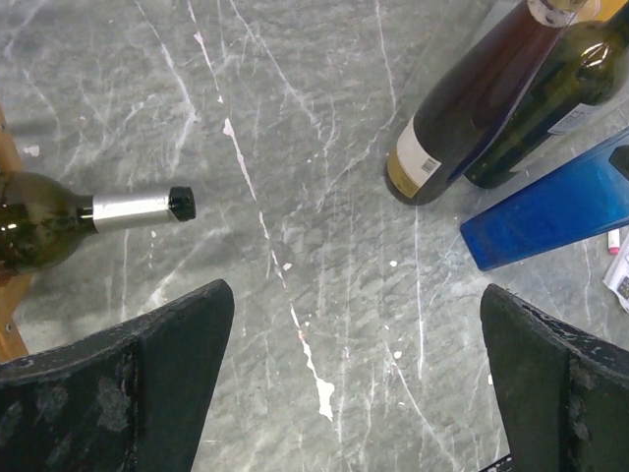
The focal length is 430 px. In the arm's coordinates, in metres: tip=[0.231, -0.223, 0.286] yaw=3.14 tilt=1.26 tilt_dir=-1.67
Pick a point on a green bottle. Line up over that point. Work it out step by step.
Green bottle: at (584, 73)
Where the gripper would land: (282, 356)
Gap right in the image ≈ 0.208 m
Gap up in the image ≈ 0.216 m
Image right, in the arm's axes = (cos(yaw), sin(yaw)) = (cos(3.14), sin(3.14)) = (-1.000, 0.002)
Image up, in the arm's axes = (-sin(yaw), cos(yaw)) = (-0.002, -1.000)
Move = gap right × image right + gap up × image up = 0.208 × (-1.000, 0.002) + 0.216 × (-0.002, -1.000) = (-0.208, -0.216) m
Goal = tip + move = (0.231, -0.223) + (-0.208, -0.216) = (0.023, -0.439) m
Distance to move = √((-0.208)² + (-0.216)²) = 0.300 m
Already lined up (within 0.02 m)? 0.300 ≥ 0.02, so no
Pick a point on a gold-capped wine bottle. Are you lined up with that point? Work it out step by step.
Gold-capped wine bottle: at (462, 115)
Where the gripper would land: (282, 356)
Gap right in the image ≈ 0.111 m
Gap up in the image ≈ 0.176 m
Image right, in the arm's axes = (cos(yaw), sin(yaw)) = (cos(3.14), sin(3.14)) = (-1.000, 0.002)
Image up, in the arm's axes = (-sin(yaw), cos(yaw)) = (-0.002, -1.000)
Move = gap right × image right + gap up × image up = 0.111 × (-1.000, 0.002) + 0.176 × (-0.002, -1.000) = (-0.111, -0.176) m
Goal = tip + move = (0.231, -0.223) + (-0.111, -0.176) = (0.120, -0.399) m
Distance to move = √((-0.111)² + (-0.176)²) = 0.208 m
Lined up (within 0.02 m)? 0.208 ≥ 0.02, so no
